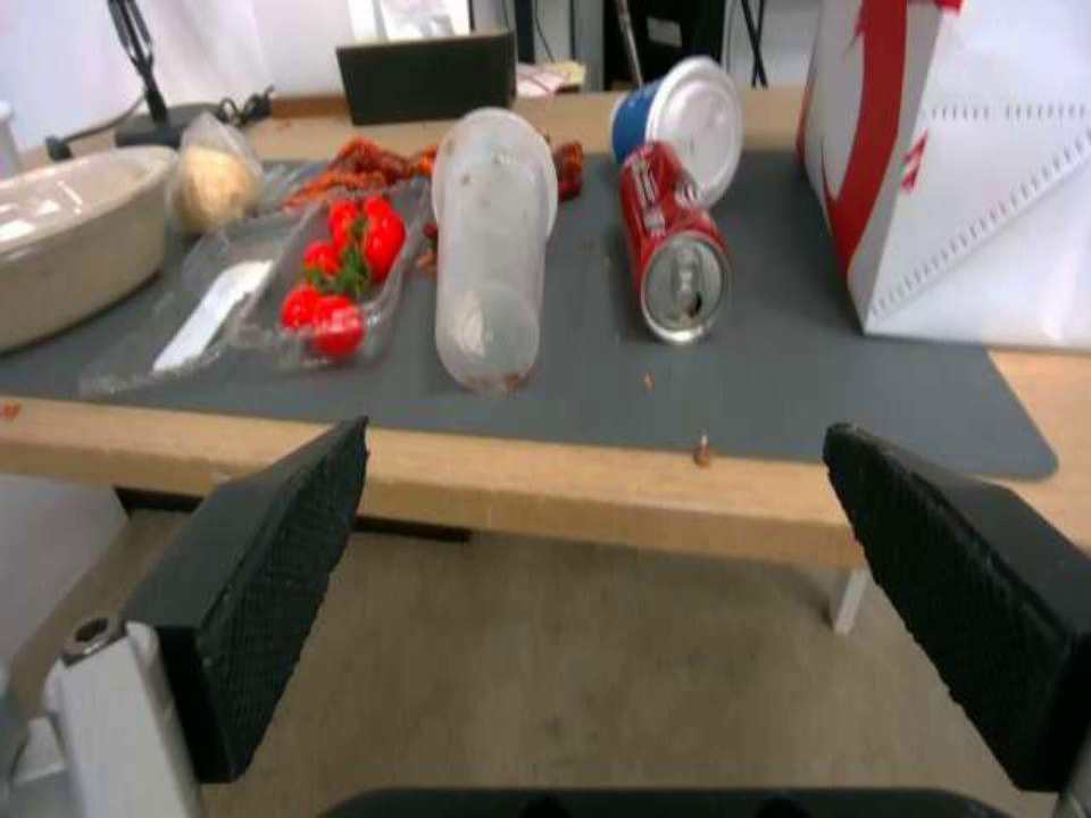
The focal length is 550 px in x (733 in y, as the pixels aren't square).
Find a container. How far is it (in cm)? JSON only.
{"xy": [494, 180], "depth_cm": 34.1}
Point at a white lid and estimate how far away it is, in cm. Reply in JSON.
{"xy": [694, 115], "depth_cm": 44.1}
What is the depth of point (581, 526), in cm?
26.7
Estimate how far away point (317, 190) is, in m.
0.541
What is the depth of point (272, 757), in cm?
100.7
